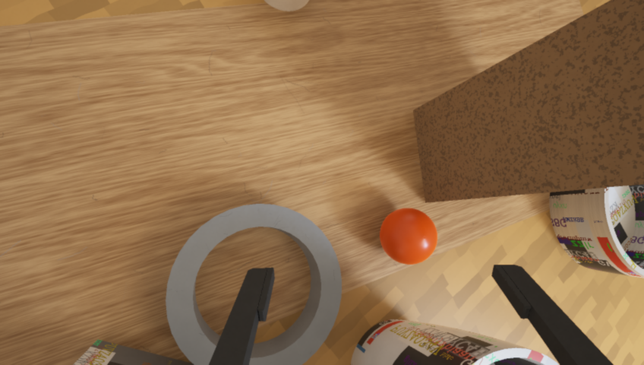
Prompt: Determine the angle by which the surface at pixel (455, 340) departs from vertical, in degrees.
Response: 6 degrees

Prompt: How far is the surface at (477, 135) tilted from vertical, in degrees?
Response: 0 degrees

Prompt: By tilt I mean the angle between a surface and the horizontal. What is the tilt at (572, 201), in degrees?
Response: 88 degrees

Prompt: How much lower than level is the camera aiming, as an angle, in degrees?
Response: 71 degrees

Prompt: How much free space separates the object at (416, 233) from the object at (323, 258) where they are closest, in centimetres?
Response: 3.7 cm

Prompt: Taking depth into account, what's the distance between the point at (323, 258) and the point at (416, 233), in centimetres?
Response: 6.3 cm

